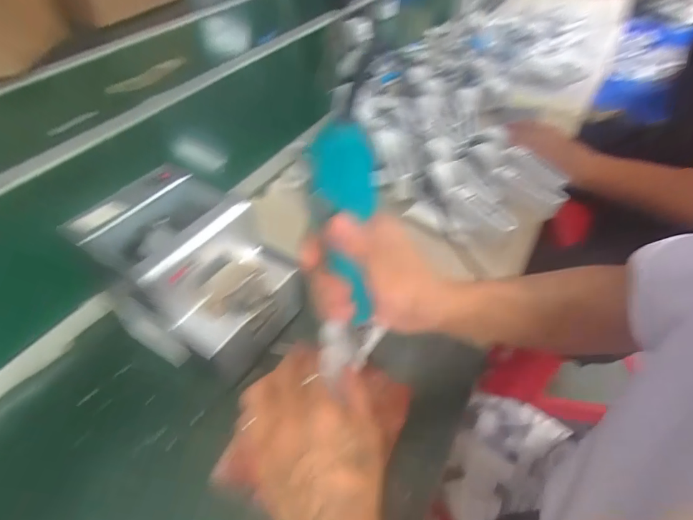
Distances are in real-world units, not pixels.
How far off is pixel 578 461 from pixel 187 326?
0.370 metres

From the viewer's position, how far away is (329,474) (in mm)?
279

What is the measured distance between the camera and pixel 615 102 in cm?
100.0

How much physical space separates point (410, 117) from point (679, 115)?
0.555 m

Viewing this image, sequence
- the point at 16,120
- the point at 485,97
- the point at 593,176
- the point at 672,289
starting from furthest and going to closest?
the point at 16,120
the point at 485,97
the point at 593,176
the point at 672,289

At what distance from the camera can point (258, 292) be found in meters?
0.406

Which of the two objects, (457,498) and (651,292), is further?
(457,498)

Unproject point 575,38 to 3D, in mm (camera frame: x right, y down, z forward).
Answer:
(643, -623, 1126)

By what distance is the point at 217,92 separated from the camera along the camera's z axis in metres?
1.151

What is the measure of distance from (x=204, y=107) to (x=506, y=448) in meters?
1.161

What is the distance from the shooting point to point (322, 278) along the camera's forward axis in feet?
1.009

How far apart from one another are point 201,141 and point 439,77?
0.840 meters

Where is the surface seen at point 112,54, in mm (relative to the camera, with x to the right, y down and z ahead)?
(-621, -546, 1064)

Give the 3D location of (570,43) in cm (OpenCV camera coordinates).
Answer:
(61.5, -59.4, 109.9)

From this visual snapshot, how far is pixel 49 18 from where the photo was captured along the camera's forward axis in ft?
3.487

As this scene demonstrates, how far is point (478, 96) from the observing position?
0.815 metres

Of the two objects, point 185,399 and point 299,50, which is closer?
point 185,399

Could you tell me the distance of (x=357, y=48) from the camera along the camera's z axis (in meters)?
1.157

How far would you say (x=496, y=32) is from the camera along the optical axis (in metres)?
0.998

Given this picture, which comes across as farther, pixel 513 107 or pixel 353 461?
pixel 513 107

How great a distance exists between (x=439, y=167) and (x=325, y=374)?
40.9 centimetres

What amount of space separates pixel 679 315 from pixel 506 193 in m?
0.340

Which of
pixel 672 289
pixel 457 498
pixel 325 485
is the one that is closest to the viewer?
pixel 325 485
